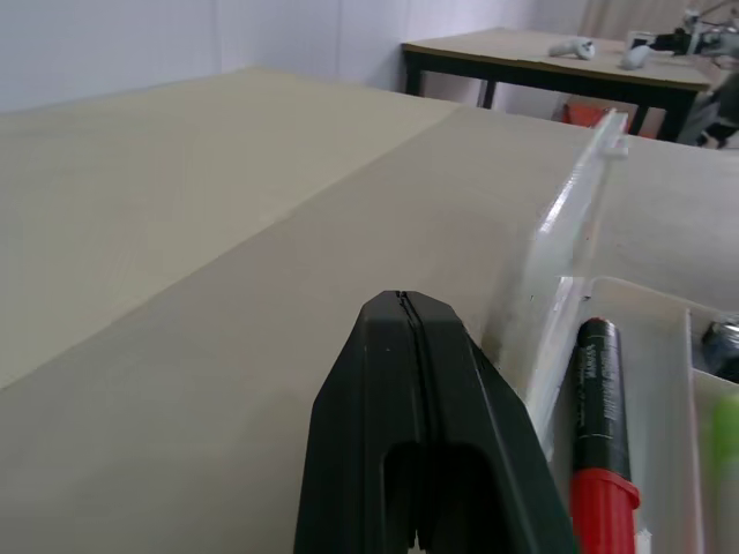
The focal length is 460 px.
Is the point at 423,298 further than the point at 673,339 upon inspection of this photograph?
No

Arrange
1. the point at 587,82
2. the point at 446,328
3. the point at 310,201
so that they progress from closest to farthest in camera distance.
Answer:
the point at 446,328 < the point at 310,201 < the point at 587,82

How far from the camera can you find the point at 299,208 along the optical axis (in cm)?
35.2

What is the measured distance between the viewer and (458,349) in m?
0.070

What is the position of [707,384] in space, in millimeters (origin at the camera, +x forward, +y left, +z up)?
(193, -147, -45)

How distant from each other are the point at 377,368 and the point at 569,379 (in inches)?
6.45

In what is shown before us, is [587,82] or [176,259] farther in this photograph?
[587,82]

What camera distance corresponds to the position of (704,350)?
223 millimetres

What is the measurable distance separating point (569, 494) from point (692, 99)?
111.2 cm

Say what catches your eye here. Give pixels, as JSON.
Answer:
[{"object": "lid", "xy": [567, 225]}]

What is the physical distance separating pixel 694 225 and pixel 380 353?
40.0 centimetres

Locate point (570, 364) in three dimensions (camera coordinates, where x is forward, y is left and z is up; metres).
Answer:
(0.206, -0.093, -0.038)

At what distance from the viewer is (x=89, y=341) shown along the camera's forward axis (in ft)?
0.703

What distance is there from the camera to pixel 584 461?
0.159m

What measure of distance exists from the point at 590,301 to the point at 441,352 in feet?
0.679

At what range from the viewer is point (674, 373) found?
203 mm

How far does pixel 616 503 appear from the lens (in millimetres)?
144

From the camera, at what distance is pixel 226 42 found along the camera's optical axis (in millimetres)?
741
